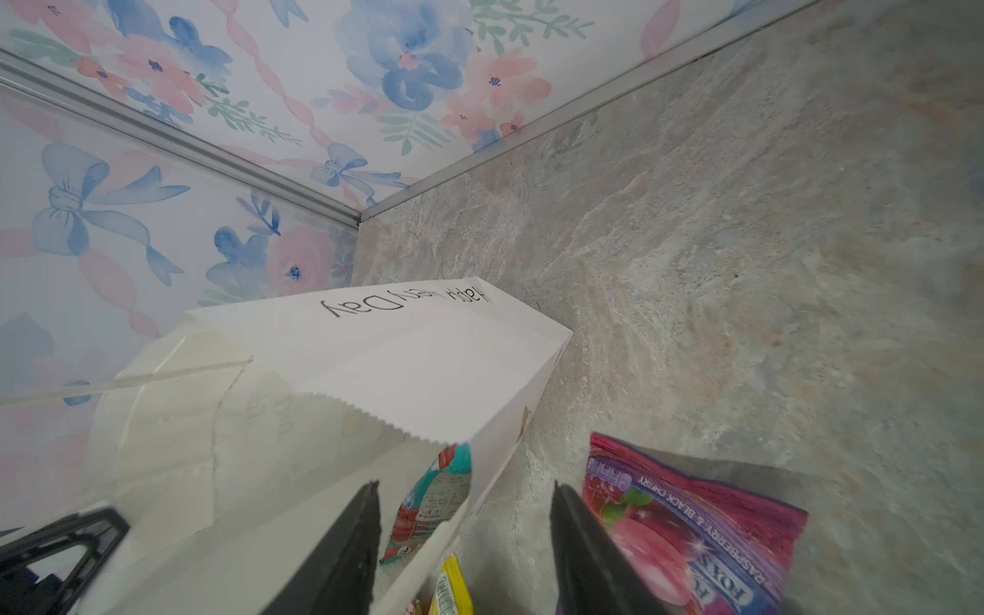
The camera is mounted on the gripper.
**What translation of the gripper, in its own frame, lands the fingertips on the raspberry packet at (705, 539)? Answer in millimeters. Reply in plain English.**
Using the gripper's own axes, the move from the fingertips to the raspberry packet at (705, 539) is 141 millimeters right, 122 millimeters down and 66 millimeters forward.

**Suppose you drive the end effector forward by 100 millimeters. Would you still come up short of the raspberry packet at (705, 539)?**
No.

